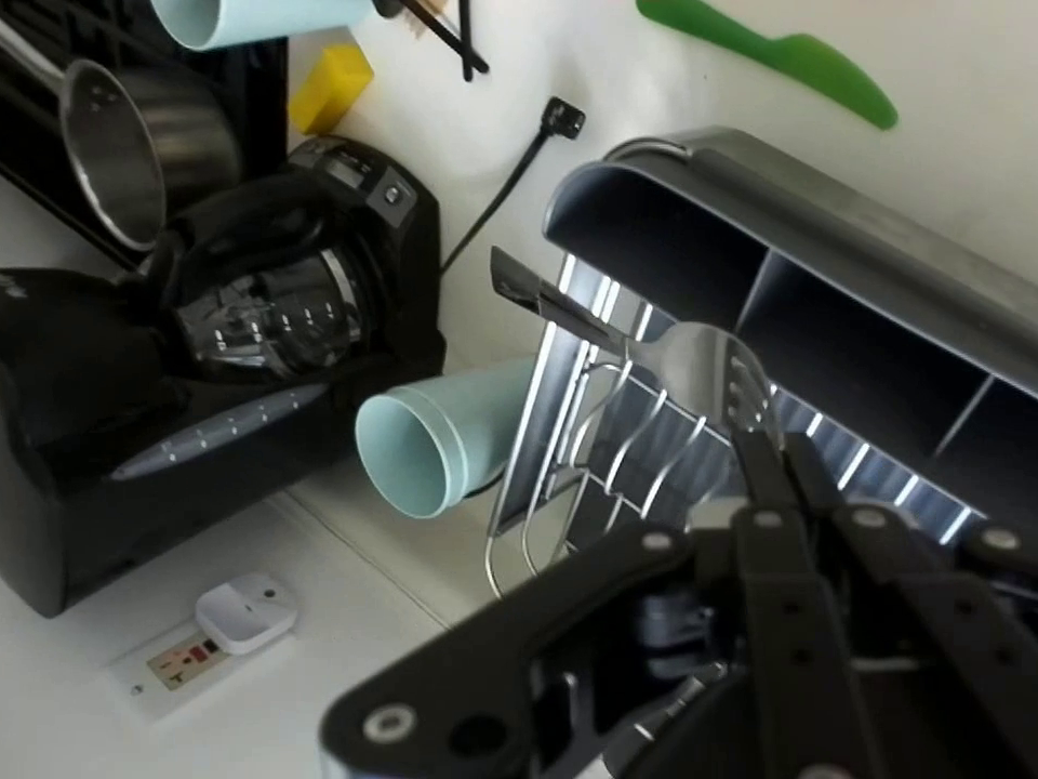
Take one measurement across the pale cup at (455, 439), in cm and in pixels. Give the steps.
Real size ≈ 8.3 cm
Opposite edges: (440, 375), (470, 496)
Apparent size = √((470 − 440)² + (496 − 375)²) = 125 px
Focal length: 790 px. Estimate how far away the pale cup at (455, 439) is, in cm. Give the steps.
Depth = focal length × real size / apparent size = 790 × 8.3 / 125 = 52.5 cm
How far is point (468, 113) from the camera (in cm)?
58.3
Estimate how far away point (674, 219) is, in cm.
39.0
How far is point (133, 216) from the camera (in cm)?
72.3
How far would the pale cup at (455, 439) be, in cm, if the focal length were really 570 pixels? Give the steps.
Depth = focal length × real size / apparent size = 570 × 8.3 / 125 = 37.8 cm
